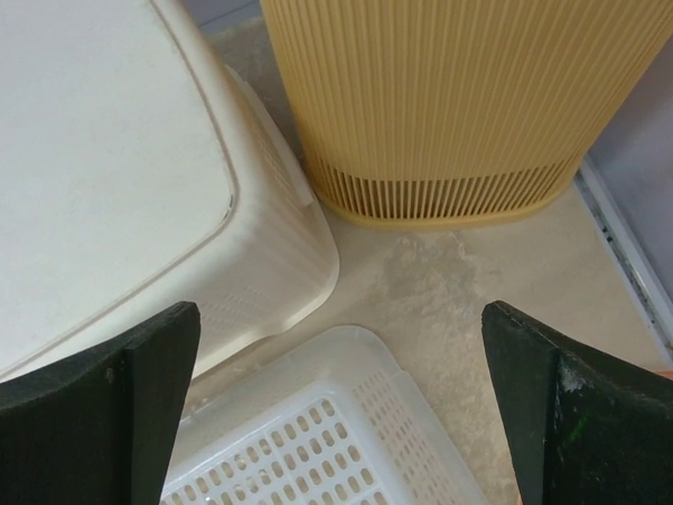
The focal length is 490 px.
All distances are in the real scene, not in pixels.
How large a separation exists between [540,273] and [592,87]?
0.193 metres

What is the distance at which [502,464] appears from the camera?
0.379 m

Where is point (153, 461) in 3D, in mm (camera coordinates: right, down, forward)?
(-43, 49, 113)

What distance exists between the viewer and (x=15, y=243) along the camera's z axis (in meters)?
0.252

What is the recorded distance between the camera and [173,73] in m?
0.259

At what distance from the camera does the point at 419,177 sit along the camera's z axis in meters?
0.337

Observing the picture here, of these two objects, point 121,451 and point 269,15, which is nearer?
point 121,451

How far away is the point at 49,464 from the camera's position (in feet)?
0.238

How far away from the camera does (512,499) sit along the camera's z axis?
0.373 m

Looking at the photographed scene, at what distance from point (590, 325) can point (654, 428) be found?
365mm

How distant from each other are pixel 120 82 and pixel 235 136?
0.246 ft

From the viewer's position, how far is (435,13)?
19.2 centimetres

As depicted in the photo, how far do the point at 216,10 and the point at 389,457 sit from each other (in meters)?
0.448

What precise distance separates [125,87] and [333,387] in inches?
8.39

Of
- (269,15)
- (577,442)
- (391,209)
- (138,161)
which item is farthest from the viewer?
(391,209)

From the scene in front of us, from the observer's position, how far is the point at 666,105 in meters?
0.356

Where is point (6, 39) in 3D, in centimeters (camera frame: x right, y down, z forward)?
(-19.0, -12.2, 28.0)

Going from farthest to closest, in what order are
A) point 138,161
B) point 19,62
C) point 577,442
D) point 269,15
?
point 19,62, point 138,161, point 269,15, point 577,442

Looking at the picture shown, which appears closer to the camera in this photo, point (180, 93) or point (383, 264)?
point (180, 93)

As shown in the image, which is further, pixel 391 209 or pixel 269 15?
pixel 391 209

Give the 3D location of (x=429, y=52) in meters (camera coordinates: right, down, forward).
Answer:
(0.042, -0.090, 0.216)

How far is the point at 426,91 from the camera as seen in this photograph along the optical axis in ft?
0.798

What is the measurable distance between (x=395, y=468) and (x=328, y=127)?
0.707 ft
